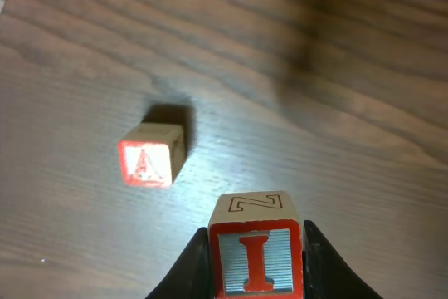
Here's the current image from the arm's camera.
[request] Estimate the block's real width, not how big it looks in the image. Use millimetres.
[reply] 40mm.
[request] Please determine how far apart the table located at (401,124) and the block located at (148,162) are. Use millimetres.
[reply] 156mm.
